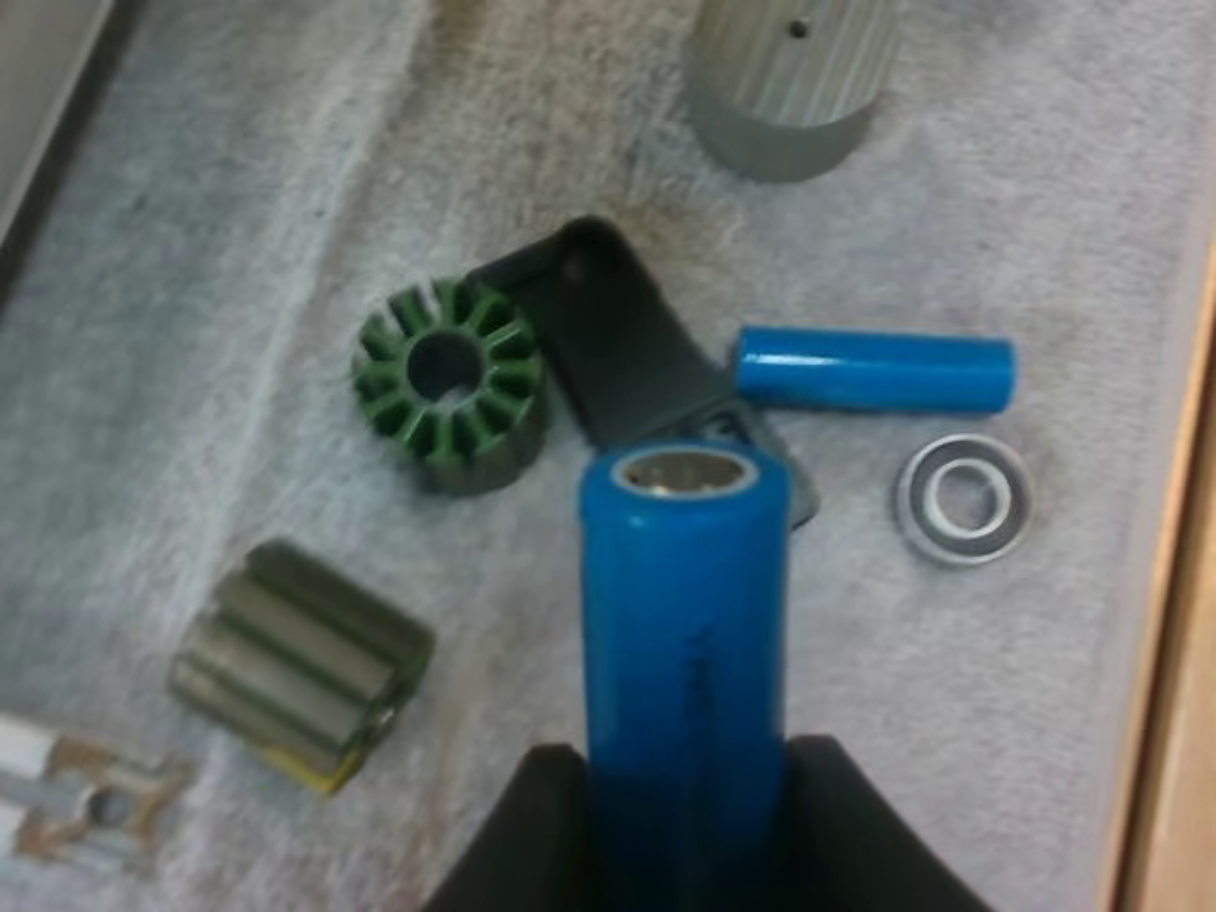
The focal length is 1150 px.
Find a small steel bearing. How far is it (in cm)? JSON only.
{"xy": [964, 498], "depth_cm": 26.9}
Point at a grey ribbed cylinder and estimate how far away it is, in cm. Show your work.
Location: (783, 78)
Edges: (684, 91), (878, 91)
Size in the image = 878 - 684 = 194 px
Physical size ~ 4.6 cm
Distance from the camera = focal length * physical size / size in the image = 1150 * 4.6 / 194 = 27.3 cm
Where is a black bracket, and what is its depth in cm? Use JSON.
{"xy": [618, 342], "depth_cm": 26.2}
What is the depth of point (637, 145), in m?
0.285
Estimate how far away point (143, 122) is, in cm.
28.3
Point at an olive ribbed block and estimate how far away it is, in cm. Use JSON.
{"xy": [301, 658], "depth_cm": 22.7}
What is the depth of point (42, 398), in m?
0.269
